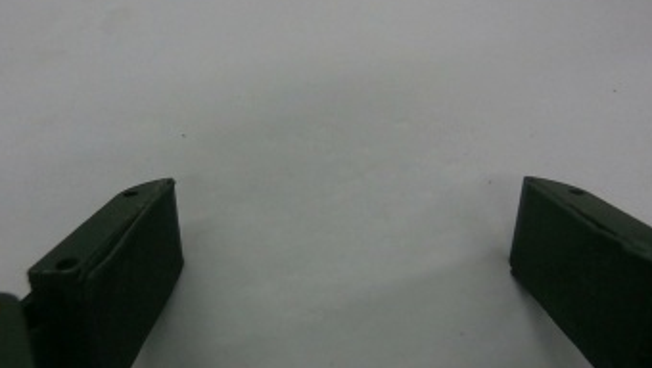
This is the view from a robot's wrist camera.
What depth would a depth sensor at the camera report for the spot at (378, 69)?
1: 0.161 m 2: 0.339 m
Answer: 1
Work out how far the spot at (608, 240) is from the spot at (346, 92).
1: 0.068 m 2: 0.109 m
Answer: 2
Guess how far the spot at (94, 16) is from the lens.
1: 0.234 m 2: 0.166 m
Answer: 2
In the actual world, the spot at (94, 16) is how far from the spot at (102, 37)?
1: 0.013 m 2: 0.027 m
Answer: 1
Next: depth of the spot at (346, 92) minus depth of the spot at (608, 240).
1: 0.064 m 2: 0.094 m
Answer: 2
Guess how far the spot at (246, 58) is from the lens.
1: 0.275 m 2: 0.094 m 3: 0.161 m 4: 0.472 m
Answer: 3
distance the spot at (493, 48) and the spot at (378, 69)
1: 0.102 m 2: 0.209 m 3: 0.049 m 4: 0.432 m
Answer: 3
